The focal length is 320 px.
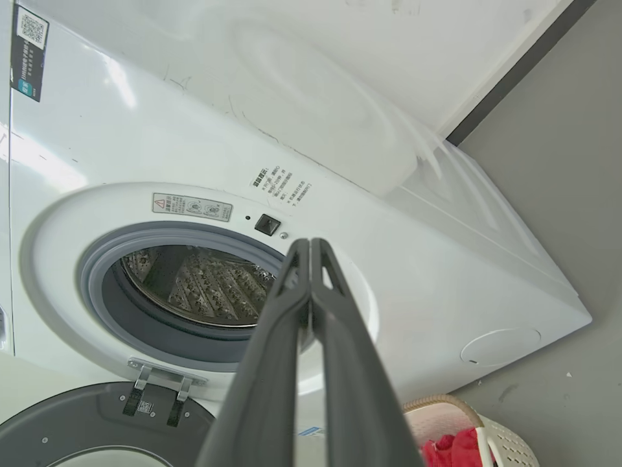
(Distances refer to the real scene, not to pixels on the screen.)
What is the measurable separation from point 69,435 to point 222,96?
22.25 inches

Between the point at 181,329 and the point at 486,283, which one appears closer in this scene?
the point at 486,283

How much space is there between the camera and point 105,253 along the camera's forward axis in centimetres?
38.4

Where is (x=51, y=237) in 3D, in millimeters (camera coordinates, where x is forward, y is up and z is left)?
(368, -5, 309)

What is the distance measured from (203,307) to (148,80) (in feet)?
1.750

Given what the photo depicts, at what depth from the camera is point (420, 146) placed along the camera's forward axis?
589mm

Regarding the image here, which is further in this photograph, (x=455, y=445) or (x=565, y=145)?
(x=565, y=145)

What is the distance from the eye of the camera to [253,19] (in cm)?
55.3

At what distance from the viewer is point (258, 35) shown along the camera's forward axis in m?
0.481

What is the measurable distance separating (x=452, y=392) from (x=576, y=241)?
0.343m

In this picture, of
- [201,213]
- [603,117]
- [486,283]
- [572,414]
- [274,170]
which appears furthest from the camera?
[603,117]

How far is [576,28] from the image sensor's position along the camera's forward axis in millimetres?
698

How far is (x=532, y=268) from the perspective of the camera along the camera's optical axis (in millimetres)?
442

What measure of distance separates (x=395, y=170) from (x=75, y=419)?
24.18 inches

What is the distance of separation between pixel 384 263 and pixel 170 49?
297 millimetres

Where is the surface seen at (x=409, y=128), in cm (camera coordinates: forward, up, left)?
(66.4, 22.0, -20.6)

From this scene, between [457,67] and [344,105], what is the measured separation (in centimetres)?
49.8

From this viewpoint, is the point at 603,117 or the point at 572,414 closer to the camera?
the point at 572,414

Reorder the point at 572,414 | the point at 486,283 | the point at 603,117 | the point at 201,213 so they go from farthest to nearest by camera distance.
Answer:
1. the point at 603,117
2. the point at 572,414
3. the point at 486,283
4. the point at 201,213

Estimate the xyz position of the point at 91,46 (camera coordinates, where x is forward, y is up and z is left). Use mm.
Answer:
(223, 136, 160)

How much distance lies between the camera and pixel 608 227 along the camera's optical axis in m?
0.494

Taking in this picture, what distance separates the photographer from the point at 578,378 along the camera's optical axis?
1.477ft

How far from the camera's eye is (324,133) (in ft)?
1.135
